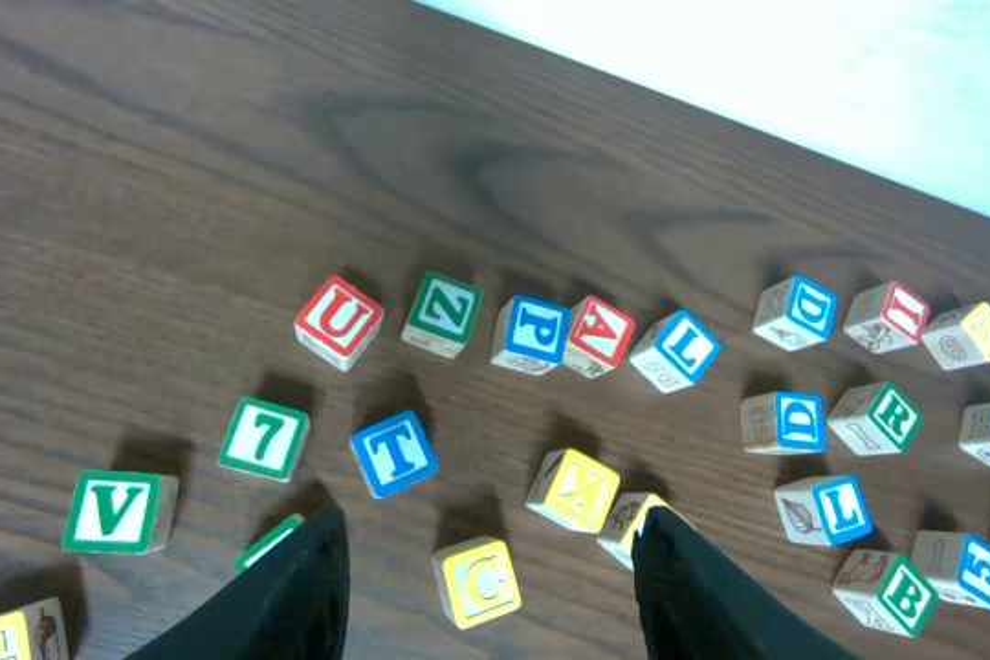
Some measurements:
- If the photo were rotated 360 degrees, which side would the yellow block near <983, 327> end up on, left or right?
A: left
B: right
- B
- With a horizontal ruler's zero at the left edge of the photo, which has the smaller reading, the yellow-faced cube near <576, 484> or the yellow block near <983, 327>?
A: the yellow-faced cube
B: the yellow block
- A
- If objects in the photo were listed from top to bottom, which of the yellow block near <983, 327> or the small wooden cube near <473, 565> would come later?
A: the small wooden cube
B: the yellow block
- A
